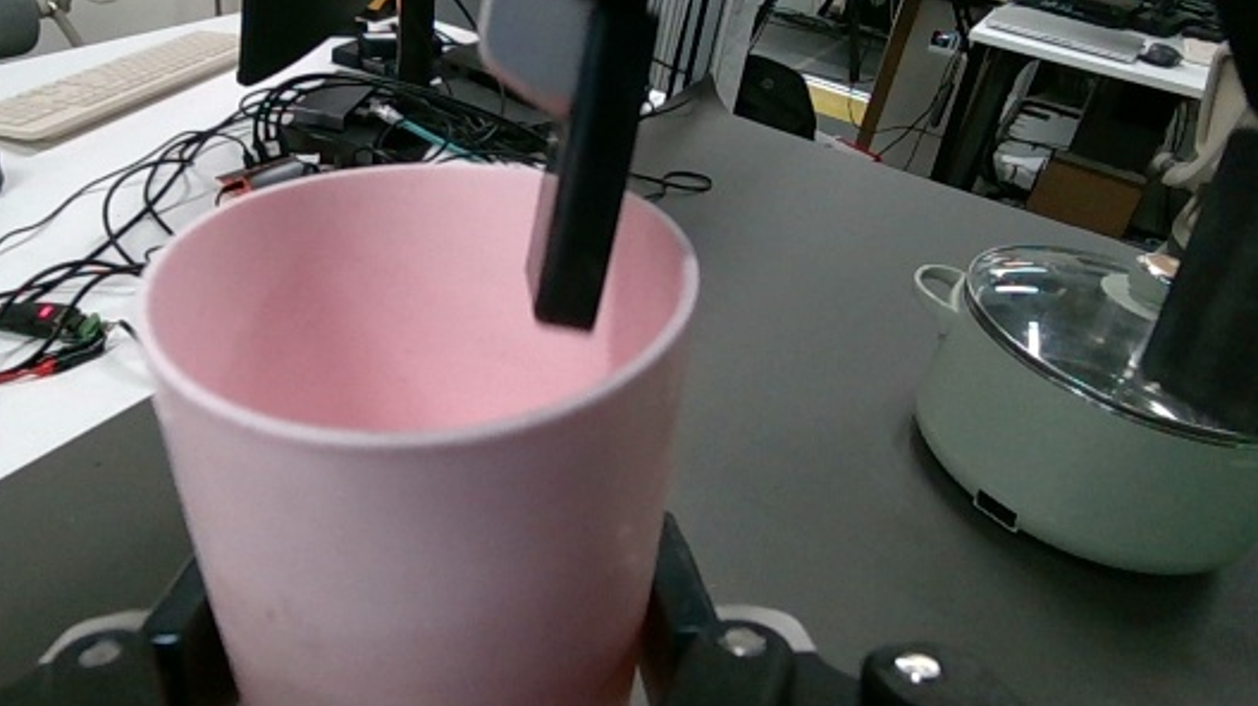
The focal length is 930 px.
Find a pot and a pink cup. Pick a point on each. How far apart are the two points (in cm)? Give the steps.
Pot: pixel (1039, 413), depth ≈ 60.9 cm
Pink cup: pixel (423, 473), depth ≈ 8.1 cm
Difference across the image ≈ 37.1 cm
Depth difference = 60.9 - 8.1 = 52.8 cm
Distance = sqrt(difference across the image^2 + depth difference^2) = sqrt(37.1^2 + 52.8^2) = 64.5 cm
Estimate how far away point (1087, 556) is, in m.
0.63
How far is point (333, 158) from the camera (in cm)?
100.5
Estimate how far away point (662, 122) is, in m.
1.28
